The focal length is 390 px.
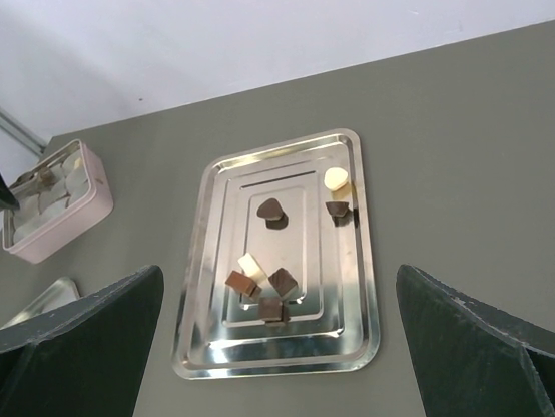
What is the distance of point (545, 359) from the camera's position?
64 mm

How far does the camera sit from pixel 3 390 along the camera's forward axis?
6.5 cm

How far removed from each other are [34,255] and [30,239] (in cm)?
3.8

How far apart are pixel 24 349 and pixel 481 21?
697mm

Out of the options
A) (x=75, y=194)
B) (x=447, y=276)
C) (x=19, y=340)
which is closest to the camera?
(x=19, y=340)

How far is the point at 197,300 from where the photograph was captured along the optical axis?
20.78 inches

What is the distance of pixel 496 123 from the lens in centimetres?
50.6

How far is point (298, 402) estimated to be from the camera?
408 mm

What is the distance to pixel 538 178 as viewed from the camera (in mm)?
443

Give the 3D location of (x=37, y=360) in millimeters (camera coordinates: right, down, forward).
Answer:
(-45, 29, 74)

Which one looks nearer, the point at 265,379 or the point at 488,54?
the point at 265,379

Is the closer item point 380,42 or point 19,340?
point 19,340

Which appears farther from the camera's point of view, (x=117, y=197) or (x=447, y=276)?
(x=117, y=197)

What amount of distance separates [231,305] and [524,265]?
1.117 ft

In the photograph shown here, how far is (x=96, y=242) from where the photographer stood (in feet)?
2.20

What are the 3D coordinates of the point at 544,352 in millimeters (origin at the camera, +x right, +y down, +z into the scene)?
(48, 26, 68)

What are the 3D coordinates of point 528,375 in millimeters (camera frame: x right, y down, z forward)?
(45, 30, 67)

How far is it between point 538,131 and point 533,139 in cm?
1.4

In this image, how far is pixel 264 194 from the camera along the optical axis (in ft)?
1.93

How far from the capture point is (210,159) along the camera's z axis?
678mm

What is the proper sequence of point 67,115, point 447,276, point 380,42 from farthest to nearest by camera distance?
point 67,115 > point 380,42 > point 447,276

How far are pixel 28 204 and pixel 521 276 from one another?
815mm

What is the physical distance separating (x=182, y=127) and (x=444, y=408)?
0.73 meters
